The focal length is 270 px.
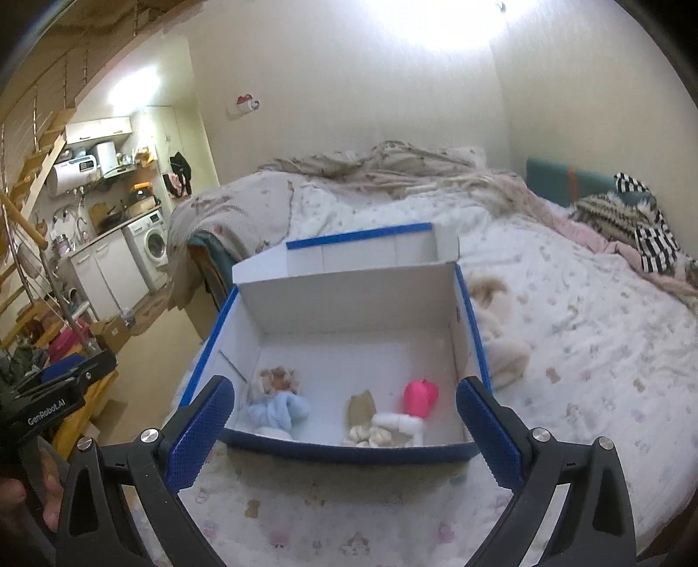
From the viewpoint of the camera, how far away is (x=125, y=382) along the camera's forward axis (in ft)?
4.08

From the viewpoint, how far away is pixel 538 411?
0.906 feet

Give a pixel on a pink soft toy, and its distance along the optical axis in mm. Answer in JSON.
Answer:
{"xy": [419, 397], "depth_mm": 302}

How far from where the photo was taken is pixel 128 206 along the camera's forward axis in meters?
2.23

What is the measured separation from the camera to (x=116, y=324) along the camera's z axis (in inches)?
63.00

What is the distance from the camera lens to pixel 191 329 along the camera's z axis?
1.61 metres

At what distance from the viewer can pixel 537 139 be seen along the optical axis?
1.16 metres

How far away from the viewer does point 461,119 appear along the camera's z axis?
54.22 inches

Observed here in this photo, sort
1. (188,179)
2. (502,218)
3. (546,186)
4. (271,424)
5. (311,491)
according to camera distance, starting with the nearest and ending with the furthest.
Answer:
1. (311,491)
2. (271,424)
3. (502,218)
4. (546,186)
5. (188,179)

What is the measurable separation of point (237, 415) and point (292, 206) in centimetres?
95.9

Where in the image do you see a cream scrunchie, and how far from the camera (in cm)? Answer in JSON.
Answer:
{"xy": [370, 433], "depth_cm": 30.4}

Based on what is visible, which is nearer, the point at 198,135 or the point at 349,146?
the point at 349,146

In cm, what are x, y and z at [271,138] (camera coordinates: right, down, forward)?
(-51.3, -111.9, 152.7)

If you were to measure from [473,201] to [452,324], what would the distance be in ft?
2.60

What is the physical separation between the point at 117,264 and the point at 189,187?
1.50 meters

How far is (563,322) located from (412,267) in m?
0.34

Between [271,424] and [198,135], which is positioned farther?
[198,135]

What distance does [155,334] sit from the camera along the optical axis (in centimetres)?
166.8

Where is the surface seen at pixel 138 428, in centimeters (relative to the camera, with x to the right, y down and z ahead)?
(-105.2, 63.6, 93.2)
